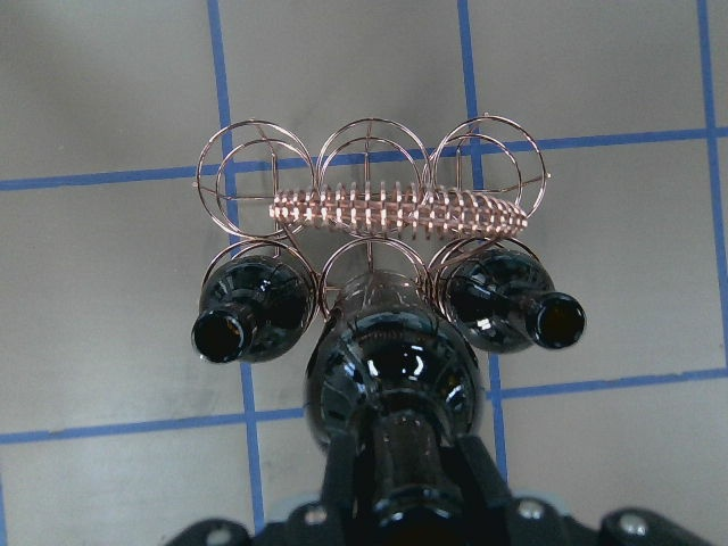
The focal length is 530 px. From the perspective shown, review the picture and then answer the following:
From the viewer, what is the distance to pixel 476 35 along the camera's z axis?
50.0 centimetres

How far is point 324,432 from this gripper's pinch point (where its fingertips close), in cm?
4.6

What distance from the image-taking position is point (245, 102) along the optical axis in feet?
1.619

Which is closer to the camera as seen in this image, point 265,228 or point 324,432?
point 324,432

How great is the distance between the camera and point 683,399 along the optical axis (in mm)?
515

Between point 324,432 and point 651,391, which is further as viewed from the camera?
point 651,391

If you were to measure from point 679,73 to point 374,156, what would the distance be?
30.7 centimetres

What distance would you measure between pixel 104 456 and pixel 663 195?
0.592 meters

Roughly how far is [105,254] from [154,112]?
0.462 ft

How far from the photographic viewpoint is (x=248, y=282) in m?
0.317

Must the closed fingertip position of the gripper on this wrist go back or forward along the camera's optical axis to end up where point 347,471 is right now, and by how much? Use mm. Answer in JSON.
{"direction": "back", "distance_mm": 27}

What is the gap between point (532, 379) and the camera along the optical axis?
0.509 m

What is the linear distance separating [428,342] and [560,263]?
0.356 metres

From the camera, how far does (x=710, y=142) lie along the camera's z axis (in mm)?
510

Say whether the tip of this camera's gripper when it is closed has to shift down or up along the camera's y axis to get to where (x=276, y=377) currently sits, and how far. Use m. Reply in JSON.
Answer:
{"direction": "down", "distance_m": 0.042}

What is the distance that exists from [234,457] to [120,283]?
19.7 centimetres

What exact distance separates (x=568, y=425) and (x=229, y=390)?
32.9cm

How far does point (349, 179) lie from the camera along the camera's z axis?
1.633 feet

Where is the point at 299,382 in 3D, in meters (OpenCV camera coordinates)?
(-0.068, 0.108, 0.502)

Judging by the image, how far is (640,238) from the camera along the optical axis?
51.0cm

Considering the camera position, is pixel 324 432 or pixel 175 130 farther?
pixel 175 130

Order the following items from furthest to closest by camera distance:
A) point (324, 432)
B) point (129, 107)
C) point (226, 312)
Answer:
point (129, 107), point (226, 312), point (324, 432)

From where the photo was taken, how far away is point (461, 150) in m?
0.500

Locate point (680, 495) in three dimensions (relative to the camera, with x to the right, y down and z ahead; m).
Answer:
(0.306, 0.223, 0.517)

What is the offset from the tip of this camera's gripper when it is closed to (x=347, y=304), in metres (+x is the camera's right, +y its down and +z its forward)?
(-0.022, -0.043, 0.096)

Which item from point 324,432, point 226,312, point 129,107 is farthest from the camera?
point 129,107

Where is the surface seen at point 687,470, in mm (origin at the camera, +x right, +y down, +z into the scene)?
(313, 198, 516)
